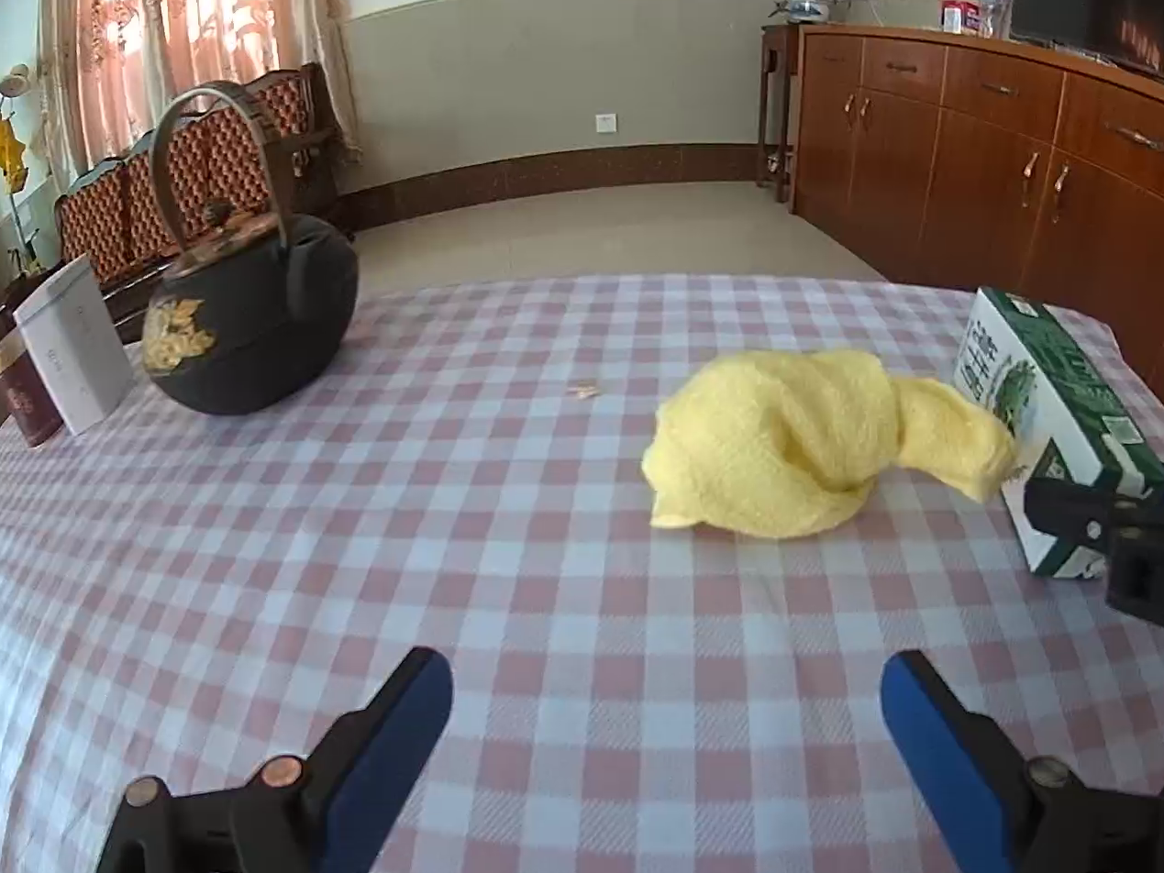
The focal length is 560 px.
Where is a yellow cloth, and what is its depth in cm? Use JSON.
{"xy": [770, 443], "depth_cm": 15.7}
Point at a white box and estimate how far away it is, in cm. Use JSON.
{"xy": [1021, 364], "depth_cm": 18.3}
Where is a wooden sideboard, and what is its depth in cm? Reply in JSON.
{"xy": [959, 161], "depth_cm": 101.0}
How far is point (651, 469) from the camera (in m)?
0.172
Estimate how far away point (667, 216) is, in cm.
185.7
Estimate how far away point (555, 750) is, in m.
0.139
